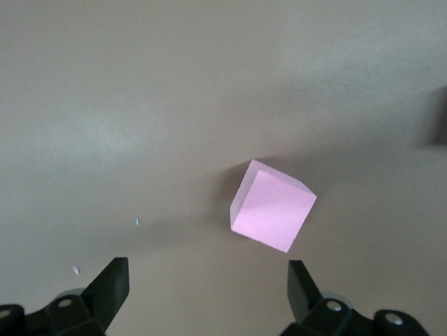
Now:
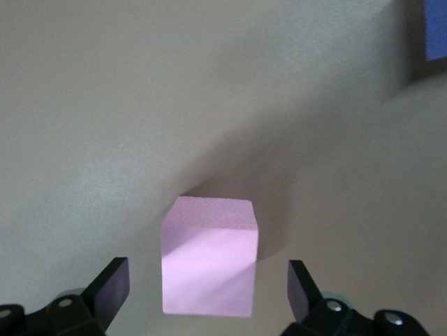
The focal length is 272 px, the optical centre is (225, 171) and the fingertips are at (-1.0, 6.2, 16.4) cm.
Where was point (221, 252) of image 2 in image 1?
[287, 202]
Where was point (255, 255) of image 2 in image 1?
[307, 212]
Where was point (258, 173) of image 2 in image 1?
[310, 166]
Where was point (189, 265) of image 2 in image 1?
[262, 204]
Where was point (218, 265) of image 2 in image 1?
[281, 210]
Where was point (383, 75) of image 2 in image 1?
[419, 131]
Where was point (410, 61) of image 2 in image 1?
[437, 129]
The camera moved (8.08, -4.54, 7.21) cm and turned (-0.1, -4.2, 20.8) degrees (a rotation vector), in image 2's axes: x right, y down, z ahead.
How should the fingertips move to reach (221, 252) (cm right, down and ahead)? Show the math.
Match in image 1: (287, 202)
Lens distortion: small
Without the rotation = (287, 202) rotated by (0.1, 4.2, -20.8) degrees = (315, 174)
Disparity in x = 315 - 221 = 94 px
Pixels from centre = 315 - 225 = 90 px
Depth = (focal length · move right - pixels from centre · move ahead) / disparity = (272 · 8.08 - 90 · 7.21) / 94 = (2197.76 - 648.9) / 94 = 1548.86 / 94 = 16.5 cm
Right of the camera = (x - centre x) · depth / focal length = (221 - 225) · 16.5 / 272 = -0.2 cm
Down from the camera = (y - centre y) · depth / focal length = (252 - 171) · 16.5 / 272 = 4.9 cm
Offset = (right, down, depth) - fingertips = (-0.2, 4.9, 16.5) - (-1.0, 6.2, 16.4) = (0.8, -1.3, 0.1) cm
Between the fingers? maybe
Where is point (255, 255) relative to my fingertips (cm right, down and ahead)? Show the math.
Match in image 1: (307, 212)
Lens distortion: small
Without the rotation = (307, 212) rotated by (0.1, 4.2, -20.8) degrees = (338, 176)
Disparity in x = 338 - 255 = 83 px
Pixels from centre = 338 - 225 = 113 px
Depth = (focal length · move right - pixels from centre · move ahead) / disparity = (272 · 8.08 - 113 · 7.21) / 83 = (2197.76 - 814.73) / 83 = 1383.03 / 83 = 16.7 cm
Right of the camera = (x - centre x) · depth / focal length = (255 - 225) · 16.7 / 272 = 1.8 cm
Down from the camera = (y - centre y) · depth / focal length = (255 - 171) · 16.7 / 272 = 5.2 cm
Offset = (right, down, depth) - fingertips = (1.8, 5.2, 16.7) - (-1.0, 6.2, 16.4) = (2.8, -1.0, 0.3) cm
Between the fingers? maybe
